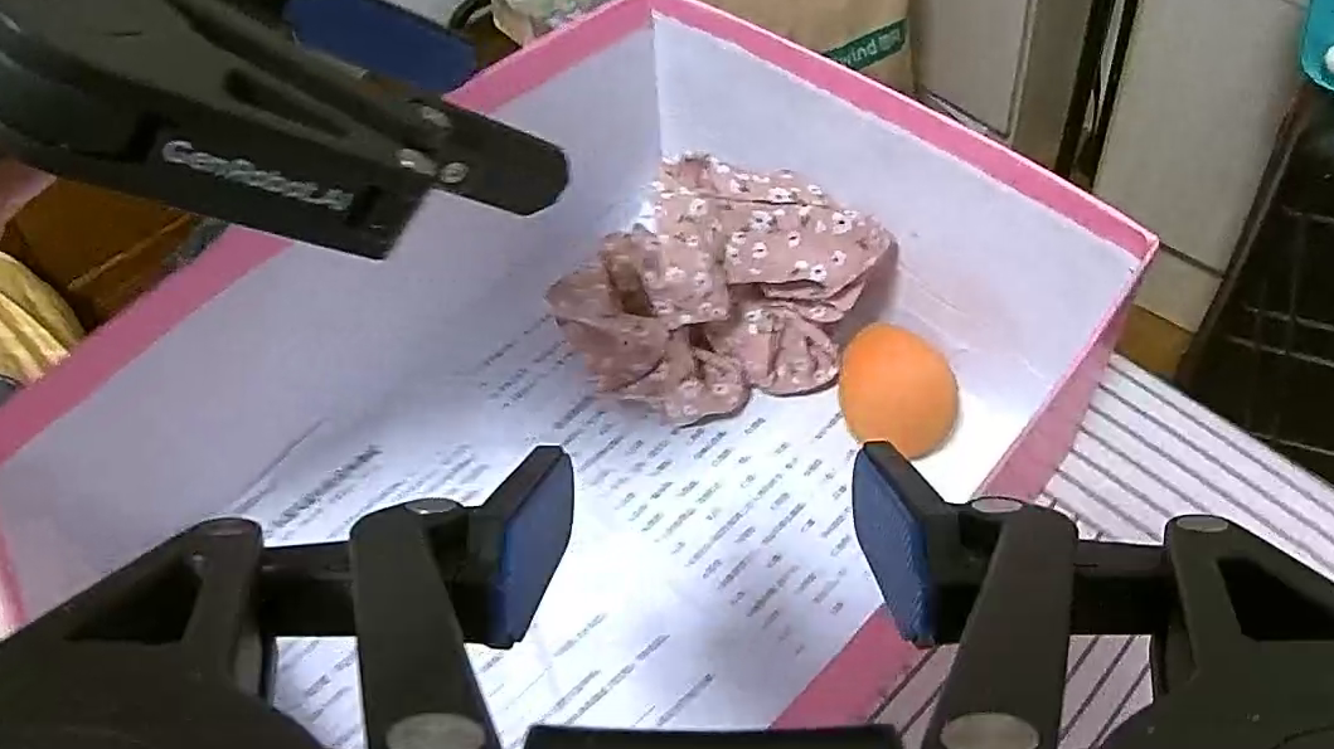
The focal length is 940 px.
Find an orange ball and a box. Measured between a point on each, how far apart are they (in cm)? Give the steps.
Orange ball: pixel (897, 387), depth: about 30.7 cm
Box: pixel (287, 387), depth: about 29.7 cm
Offset across the image: about 20.6 cm
Depth offset = 30.7 - 29.7 = 1.0 cm
Straight-line distance = sqrt(offset across the image^2 + depth offset^2) = sqrt(20.6^2 + 1.0^2) = 20.6 cm
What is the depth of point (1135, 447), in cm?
31.9
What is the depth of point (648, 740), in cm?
5.8
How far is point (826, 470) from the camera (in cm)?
31.9
